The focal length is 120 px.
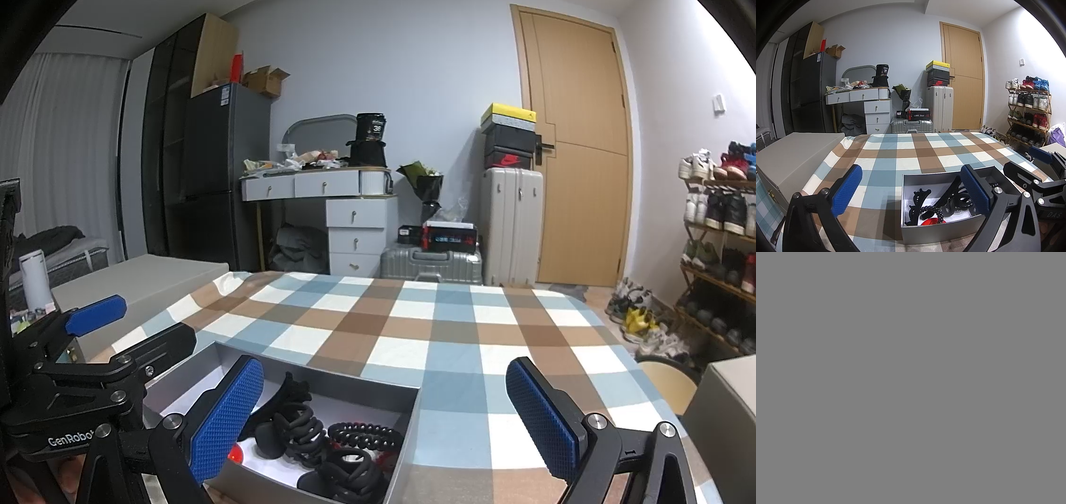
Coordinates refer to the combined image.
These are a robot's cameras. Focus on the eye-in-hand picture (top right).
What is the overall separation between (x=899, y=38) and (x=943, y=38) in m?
0.764

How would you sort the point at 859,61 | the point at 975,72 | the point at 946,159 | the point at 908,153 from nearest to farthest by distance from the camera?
the point at 946,159 → the point at 908,153 → the point at 859,61 → the point at 975,72

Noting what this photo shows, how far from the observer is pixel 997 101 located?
5.425 ft

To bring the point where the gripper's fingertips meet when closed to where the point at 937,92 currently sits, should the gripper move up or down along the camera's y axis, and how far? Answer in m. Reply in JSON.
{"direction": "up", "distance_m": 0.521}

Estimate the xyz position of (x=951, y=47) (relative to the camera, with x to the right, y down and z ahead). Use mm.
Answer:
(724, -1529, 1641)

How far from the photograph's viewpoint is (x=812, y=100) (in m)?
1.259

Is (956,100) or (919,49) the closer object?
(919,49)

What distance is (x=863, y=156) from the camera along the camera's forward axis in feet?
1.161

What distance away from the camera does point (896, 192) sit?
0.219 meters

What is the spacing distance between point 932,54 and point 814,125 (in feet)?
7.286

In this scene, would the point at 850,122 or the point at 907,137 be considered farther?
the point at 850,122

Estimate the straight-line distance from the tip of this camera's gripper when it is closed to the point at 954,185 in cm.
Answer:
9.5

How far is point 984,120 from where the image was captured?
2.074 metres

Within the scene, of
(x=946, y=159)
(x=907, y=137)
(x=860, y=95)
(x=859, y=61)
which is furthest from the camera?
(x=859, y=61)

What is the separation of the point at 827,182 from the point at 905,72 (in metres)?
1.867

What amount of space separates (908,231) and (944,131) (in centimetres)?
150.9

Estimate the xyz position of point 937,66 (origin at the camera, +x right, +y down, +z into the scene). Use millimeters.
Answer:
(357, -881, 1395)

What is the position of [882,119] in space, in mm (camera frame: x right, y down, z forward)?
(-370, -160, 1498)

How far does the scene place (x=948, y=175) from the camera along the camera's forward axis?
18.5 cm

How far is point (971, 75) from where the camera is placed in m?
1.821

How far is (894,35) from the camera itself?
1.501m

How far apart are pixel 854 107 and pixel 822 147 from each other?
1.708 m

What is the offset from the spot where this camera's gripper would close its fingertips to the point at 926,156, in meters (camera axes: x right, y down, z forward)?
(0.047, 0.039, 0.234)

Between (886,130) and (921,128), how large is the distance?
499 mm

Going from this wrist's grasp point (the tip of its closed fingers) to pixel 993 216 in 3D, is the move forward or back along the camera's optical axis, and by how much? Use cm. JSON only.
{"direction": "back", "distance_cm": 9.2}

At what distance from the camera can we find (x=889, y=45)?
5.116 ft
